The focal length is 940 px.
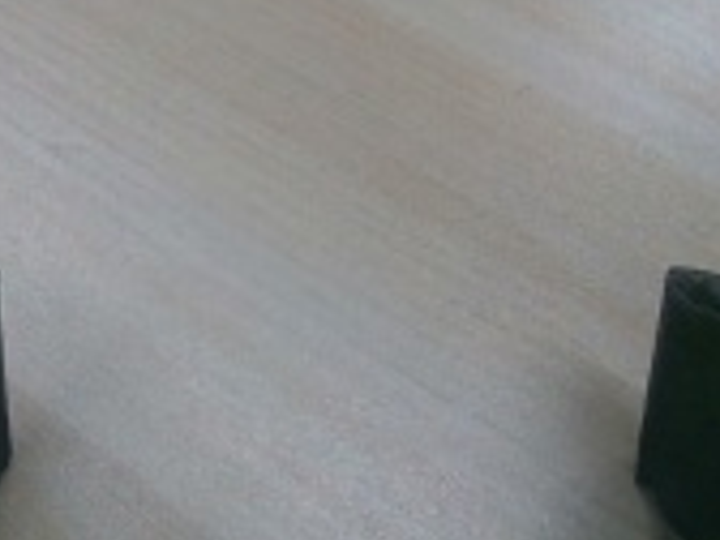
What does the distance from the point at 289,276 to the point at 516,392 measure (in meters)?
0.031

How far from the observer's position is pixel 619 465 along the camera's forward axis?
0.114m

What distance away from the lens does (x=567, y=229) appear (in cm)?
12.8

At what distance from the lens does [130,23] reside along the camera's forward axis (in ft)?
0.447

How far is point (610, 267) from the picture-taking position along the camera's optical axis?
126mm

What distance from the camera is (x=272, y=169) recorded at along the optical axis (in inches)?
4.99

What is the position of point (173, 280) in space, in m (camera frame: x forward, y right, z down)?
(0.118, -0.024, 0.001)

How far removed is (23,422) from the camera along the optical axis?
10.9 cm

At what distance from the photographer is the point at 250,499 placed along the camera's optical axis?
107 millimetres

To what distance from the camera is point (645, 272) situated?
127 millimetres

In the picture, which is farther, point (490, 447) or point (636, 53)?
point (636, 53)

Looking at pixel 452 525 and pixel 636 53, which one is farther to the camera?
pixel 636 53

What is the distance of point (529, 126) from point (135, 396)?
0.218ft

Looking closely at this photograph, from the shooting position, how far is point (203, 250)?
0.120m

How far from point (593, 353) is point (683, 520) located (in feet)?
0.093

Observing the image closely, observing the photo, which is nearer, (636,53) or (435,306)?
(435,306)

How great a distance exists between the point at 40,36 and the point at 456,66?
2.42 inches

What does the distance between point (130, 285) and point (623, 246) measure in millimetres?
65

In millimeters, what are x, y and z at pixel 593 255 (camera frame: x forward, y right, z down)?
(127, 30, -2)

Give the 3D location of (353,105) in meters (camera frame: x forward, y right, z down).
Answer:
(0.133, -0.001, -0.023)

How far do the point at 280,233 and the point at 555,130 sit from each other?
0.138 feet
